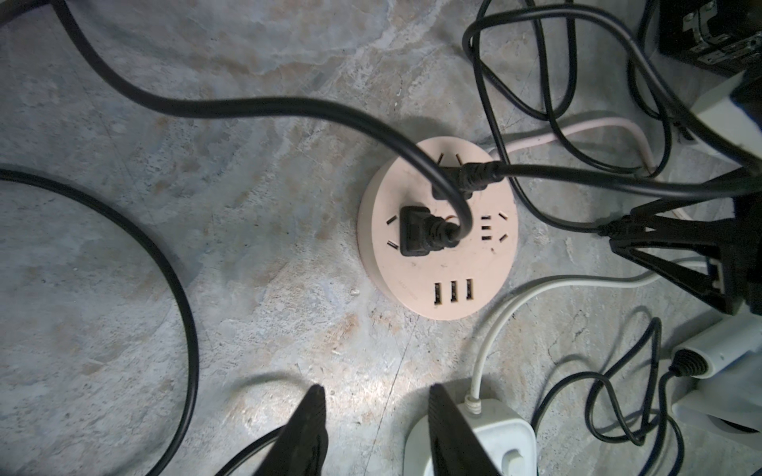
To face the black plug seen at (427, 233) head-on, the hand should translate 2.6 cm right and 3.1 cm up.
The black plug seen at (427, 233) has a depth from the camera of 13.4 cm.
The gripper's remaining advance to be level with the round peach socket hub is 7.6 cm.
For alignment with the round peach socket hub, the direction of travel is right.
